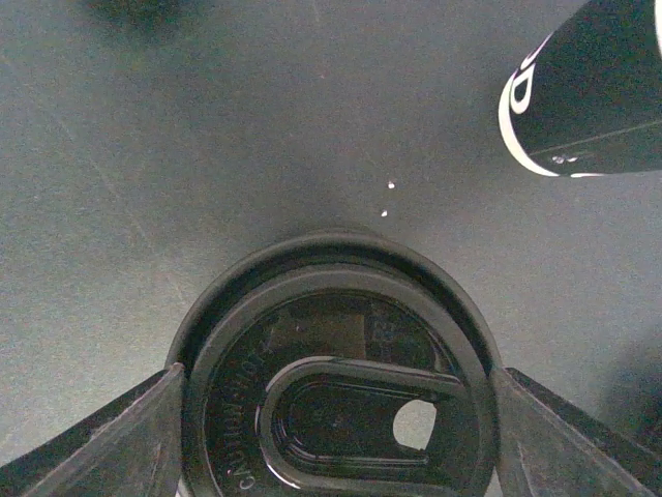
Q: What's the depth to the surface at (415, 459)? (in cm) Roughly is fine. Use a full sentence.
A: The surface at (415, 459) has a depth from the camera of 10 centimeters.
Q: What's the depth to the surface at (571, 196)? (in cm) Roughly is fine. Use a full sentence.
A: The surface at (571, 196) has a depth from the camera of 21 centimeters.
Q: What's the depth to the surface at (126, 122)? (in cm) Roughly is fine. Use a full sentence.
A: The surface at (126, 122) has a depth from the camera of 18 centimeters.
Q: What's the depth to the surface at (470, 454)? (in cm) Roughly is fine. Use a full sentence.
A: The surface at (470, 454) has a depth from the camera of 9 centimeters.
Q: What's the depth to the surface at (218, 95)? (in cm) Roughly is fine. Use a full sentence.
A: The surface at (218, 95) has a depth from the camera of 18 centimeters.
Q: What's the depth to the surface at (144, 153)? (in cm) Roughly is fine. Use a full sentence.
A: The surface at (144, 153) has a depth from the camera of 18 centimeters.
